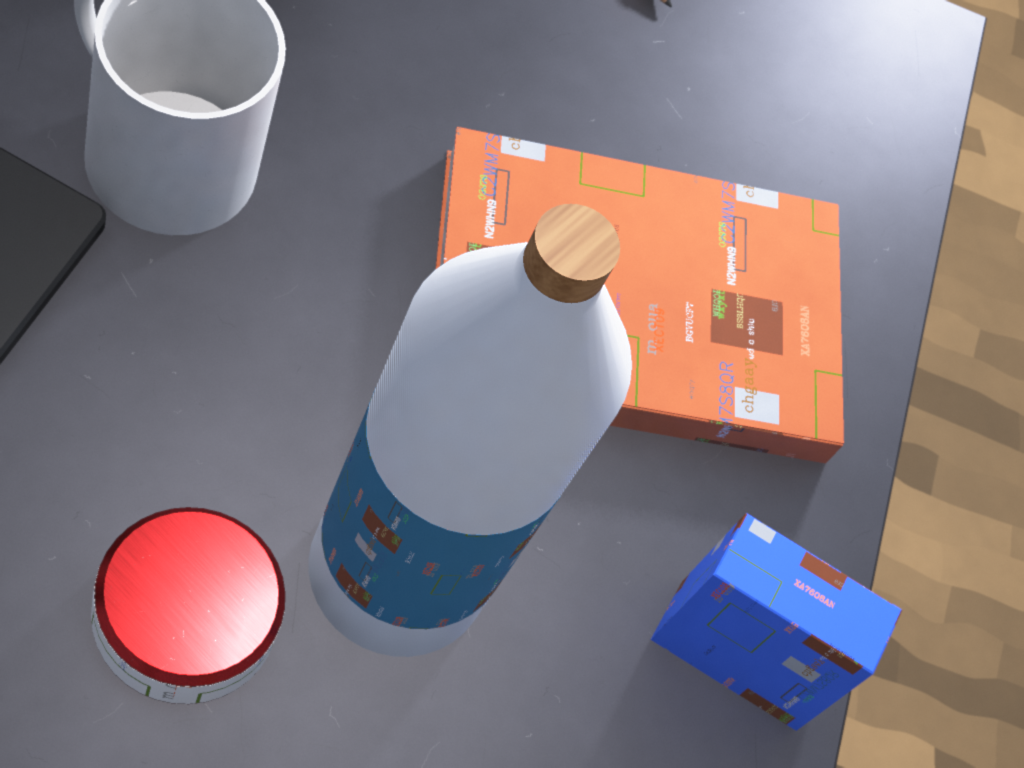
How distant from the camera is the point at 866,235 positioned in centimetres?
105.2

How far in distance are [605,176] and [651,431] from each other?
144 mm

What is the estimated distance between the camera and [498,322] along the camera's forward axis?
0.643m

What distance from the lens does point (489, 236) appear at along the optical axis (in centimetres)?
95.9

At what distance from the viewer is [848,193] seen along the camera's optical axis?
1063mm

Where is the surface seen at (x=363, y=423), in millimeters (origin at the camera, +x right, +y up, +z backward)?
(-61, -16, -755)

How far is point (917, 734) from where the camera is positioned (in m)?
1.600

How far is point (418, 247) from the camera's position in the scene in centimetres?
97.3

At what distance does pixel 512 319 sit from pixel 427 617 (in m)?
0.225

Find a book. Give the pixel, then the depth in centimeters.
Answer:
(684, 287), 97.5 centimeters

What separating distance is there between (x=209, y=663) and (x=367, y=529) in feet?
0.333

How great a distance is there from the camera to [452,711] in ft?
2.832

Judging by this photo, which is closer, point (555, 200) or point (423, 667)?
point (423, 667)

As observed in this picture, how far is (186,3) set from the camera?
909mm

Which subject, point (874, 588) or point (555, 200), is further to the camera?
point (874, 588)

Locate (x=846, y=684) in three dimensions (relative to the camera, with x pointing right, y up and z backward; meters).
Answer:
(0.153, -0.138, -0.843)

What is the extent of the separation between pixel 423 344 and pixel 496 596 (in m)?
0.257

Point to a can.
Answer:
[187,605]
